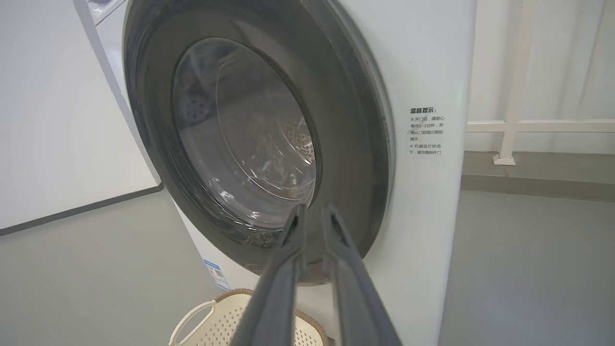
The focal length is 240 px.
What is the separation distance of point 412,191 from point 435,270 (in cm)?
9.7

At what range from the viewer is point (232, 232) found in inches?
16.54

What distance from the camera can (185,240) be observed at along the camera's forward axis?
926 millimetres

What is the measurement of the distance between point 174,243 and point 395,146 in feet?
3.207

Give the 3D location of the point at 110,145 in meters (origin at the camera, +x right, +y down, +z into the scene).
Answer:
(-1.094, -0.135, 1.291)

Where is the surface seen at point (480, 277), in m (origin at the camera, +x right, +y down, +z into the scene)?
(0.439, 0.269, 0.575)

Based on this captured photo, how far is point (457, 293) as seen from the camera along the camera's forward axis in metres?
0.545

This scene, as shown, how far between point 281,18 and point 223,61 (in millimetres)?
144

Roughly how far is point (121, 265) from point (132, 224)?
1.079 ft

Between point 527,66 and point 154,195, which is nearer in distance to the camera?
point 527,66

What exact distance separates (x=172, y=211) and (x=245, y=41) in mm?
1192

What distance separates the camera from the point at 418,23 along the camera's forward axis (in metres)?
0.166

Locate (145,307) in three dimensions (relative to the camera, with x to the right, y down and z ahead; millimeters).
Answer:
(-462, 397, 660)

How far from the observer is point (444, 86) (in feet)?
0.575

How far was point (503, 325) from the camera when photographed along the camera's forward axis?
1.516 ft

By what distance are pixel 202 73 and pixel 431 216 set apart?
0.336 m

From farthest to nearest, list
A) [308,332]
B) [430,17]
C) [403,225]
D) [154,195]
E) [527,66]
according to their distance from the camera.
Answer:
[154,195], [527,66], [308,332], [403,225], [430,17]

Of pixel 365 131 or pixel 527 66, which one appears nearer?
pixel 365 131

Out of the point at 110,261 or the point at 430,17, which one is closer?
the point at 430,17

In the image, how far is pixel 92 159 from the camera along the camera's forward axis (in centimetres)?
128.4

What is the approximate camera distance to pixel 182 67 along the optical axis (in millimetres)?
322

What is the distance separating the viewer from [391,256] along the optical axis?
271 mm

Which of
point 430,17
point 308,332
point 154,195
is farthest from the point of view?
point 154,195
